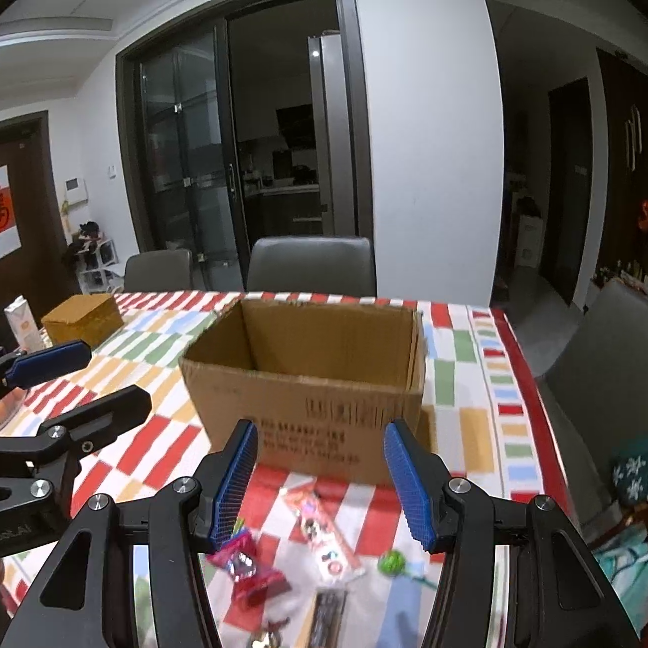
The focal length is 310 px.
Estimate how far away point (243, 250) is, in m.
1.693
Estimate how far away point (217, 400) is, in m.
0.291
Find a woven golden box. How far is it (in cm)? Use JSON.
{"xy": [90, 318], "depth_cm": 60.4}
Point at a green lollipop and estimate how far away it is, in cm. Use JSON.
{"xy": [392, 563], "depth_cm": 21.9}
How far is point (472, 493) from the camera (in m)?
0.072
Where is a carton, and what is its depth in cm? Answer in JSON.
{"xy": [284, 349], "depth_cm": 41.9}
